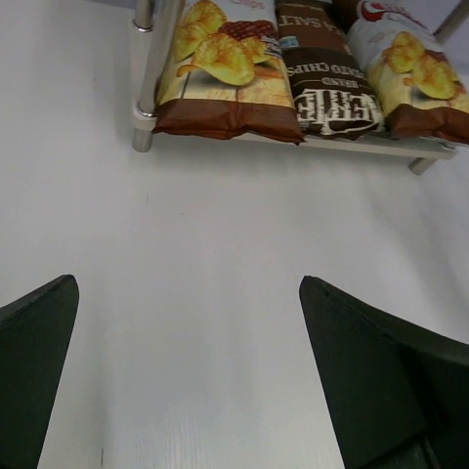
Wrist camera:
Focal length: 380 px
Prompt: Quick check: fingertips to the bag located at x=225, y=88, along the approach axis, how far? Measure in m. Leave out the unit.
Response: 0.320

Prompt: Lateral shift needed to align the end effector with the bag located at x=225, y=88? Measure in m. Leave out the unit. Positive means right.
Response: +0.031

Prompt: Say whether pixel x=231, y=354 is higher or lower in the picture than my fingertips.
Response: lower

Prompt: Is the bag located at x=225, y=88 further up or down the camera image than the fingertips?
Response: up

